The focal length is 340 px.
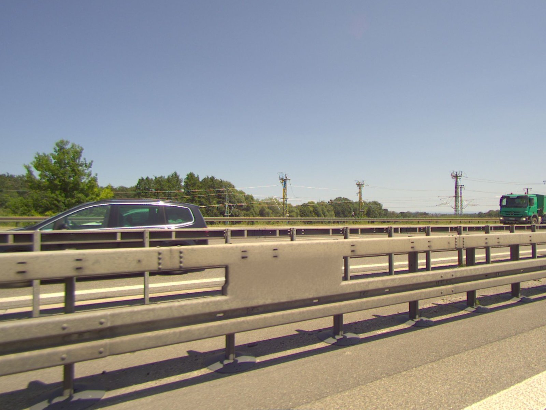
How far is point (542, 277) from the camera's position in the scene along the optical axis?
6.39 metres

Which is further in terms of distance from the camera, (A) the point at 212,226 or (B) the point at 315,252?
(A) the point at 212,226

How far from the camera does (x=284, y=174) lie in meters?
60.7

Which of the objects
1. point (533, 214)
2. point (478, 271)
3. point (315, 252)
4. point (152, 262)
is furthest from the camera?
point (533, 214)

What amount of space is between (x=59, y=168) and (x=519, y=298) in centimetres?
3019

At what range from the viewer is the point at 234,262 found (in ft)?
9.99

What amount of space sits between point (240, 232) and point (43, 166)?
2645cm

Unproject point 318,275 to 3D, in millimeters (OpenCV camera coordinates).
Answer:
(1071, 1574, 7741)

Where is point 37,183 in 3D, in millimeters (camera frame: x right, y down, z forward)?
(-18349, -1597, 27024)

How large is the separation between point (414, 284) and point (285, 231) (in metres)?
3.03

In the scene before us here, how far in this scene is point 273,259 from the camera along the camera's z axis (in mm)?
3325

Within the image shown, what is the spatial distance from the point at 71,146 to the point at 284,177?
37.8 m

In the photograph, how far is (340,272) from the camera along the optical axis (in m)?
7.06

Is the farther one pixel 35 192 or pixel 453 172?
pixel 453 172

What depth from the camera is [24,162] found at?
2592 cm

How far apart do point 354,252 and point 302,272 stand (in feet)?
14.3

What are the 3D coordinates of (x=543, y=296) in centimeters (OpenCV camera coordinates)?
(469, 152, 561)

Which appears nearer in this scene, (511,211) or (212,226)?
(212,226)

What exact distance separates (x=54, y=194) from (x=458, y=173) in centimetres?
7950

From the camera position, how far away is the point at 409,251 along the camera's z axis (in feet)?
14.7

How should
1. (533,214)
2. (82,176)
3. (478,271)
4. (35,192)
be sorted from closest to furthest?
(478,271) → (35,192) → (82,176) → (533,214)

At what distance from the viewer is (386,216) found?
121ft

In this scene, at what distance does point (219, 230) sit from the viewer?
587 cm
